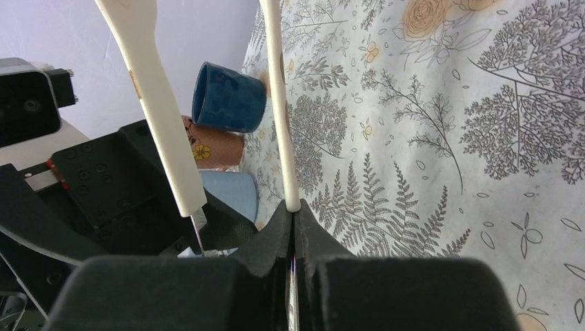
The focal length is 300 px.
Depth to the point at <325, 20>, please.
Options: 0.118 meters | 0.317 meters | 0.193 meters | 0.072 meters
0.317 meters
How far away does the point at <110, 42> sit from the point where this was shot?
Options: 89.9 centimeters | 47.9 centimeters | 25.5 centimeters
47.9 centimeters
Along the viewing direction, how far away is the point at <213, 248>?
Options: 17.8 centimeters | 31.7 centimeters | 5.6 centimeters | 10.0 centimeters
17.8 centimeters
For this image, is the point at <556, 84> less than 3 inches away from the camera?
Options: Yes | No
No
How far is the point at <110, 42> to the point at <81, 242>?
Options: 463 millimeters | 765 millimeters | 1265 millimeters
463 millimeters
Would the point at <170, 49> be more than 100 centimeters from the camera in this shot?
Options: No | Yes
No
